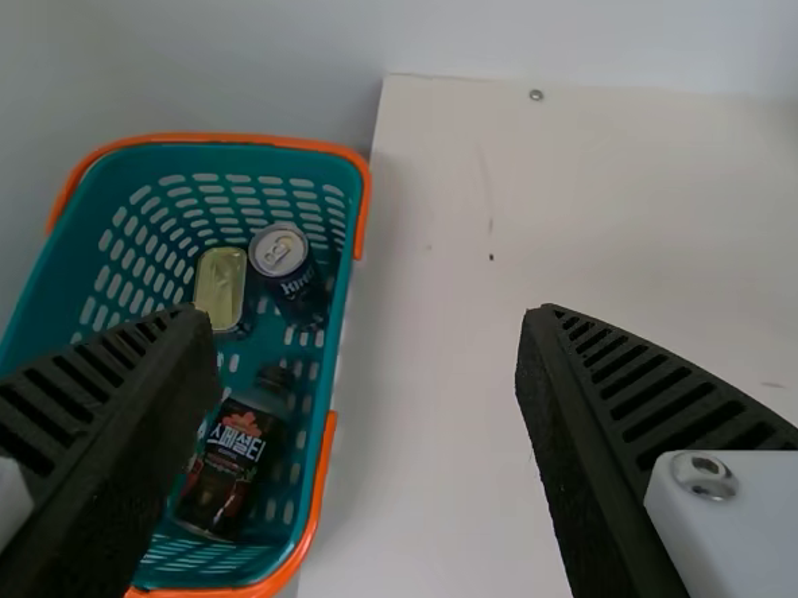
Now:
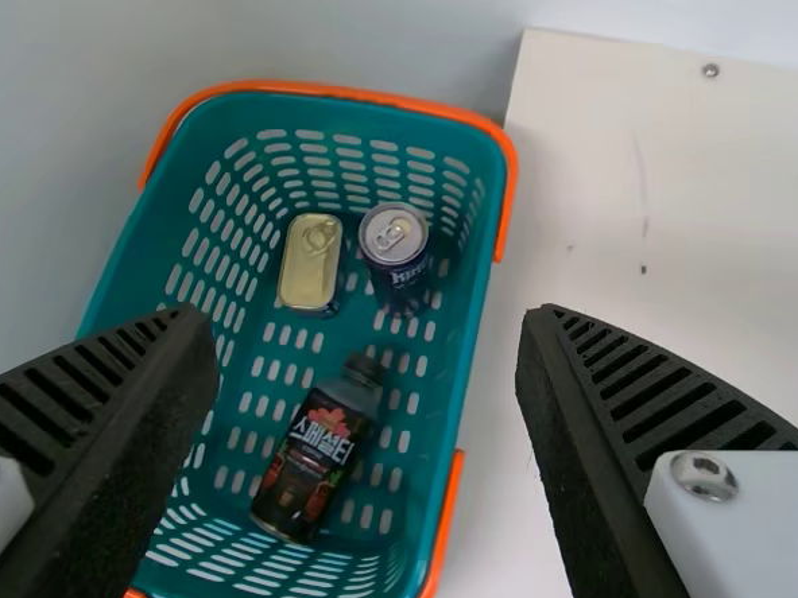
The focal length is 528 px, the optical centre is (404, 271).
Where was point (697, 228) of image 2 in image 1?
[533, 221]
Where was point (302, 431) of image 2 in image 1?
[218, 436]
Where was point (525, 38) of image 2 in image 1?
[385, 82]
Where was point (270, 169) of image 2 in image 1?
[175, 211]
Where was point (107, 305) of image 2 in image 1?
[22, 333]
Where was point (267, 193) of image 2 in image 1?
[176, 233]
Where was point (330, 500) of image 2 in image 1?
[249, 497]
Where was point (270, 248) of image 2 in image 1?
[184, 283]
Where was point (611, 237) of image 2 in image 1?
[463, 235]
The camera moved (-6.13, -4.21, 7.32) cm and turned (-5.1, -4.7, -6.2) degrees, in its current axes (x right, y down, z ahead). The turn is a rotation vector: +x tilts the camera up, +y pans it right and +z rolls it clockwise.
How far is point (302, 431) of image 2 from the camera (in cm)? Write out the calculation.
Match in image 1: (218, 436)
Lens distortion: small
Corrected for the turn = (218, 436) rotated by (5.1, 4.7, 6.2) degrees = (255, 365)
Disparity in y = 365 - 431 = -66 px
Pixels from centre = 365 - 271 = 94 px
Depth = (focal length × move down - pixels from centre × move ahead) / disparity = (528 × (-4.21) - 94 × 7.32) / (-66) = (-2222.88 - 688.08) / (-66) = -2910.96 / (-66) = 44.1 cm
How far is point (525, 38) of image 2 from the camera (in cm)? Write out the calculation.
Match in image 1: (385, 82)
Lens distortion: small
Corrected for the turn = (385, 82) rotated by (5.1, 4.7, 6.2) degrees = (452, 28)
Disparity in x = 452 - 525 = -73 px
Pixels from centre = 452 - 404 = 48 px
Depth = (focal length × move right - pixels from centre × move ahead) / disparity = (528 × (-6.13) - 48 × 7.32) / (-73) = (-3236.64 - 351.36) / (-73) = -3588 / (-73) = 49.2 cm
